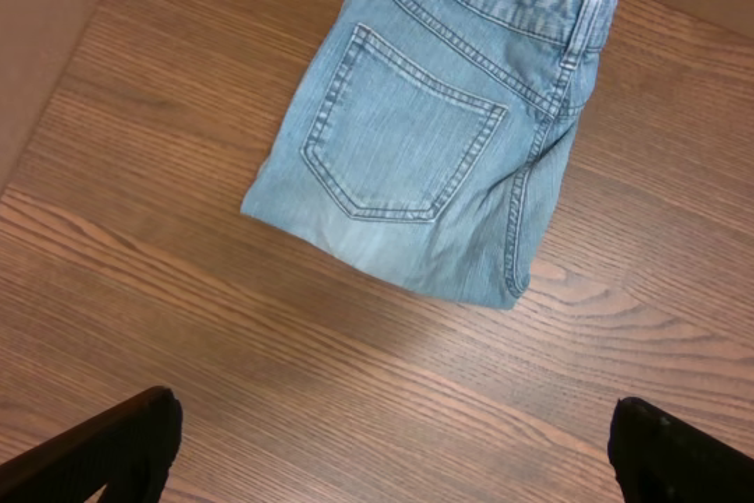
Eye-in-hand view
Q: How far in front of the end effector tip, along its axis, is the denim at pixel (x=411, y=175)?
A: 264 millimetres.
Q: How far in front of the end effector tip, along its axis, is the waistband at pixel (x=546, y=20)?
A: 301 millimetres.
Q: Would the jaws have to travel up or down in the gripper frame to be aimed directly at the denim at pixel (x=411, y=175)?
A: Down.
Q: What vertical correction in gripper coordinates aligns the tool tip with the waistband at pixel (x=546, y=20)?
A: Up 80 millimetres.
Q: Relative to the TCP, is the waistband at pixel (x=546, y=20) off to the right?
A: Yes.
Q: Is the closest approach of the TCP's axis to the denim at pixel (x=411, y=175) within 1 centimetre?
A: No.
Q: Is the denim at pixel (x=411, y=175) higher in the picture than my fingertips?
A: Yes.
